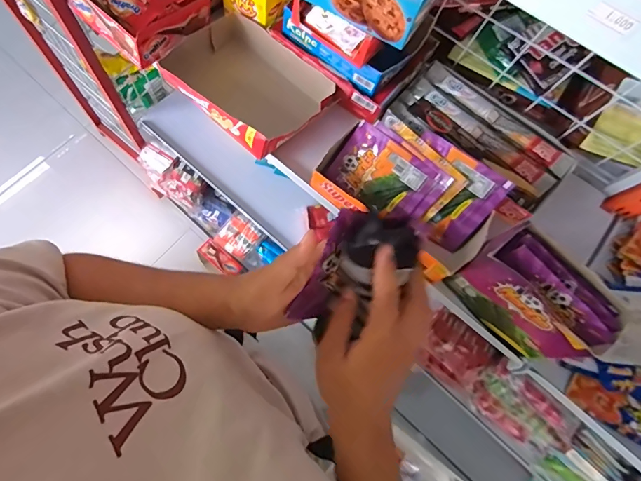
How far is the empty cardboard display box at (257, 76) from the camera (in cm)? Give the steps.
Edge pixels: (191, 34), (303, 128)
True size: about 21.4 cm
Size in the image = sqrt((303 - 191)^2 + (128 - 34)^2) = 146 px
Focal length: about 410 px
Distance from the camera = focal length * true size / size in the image = 410 * 21.4 / 146 = 60.1 cm
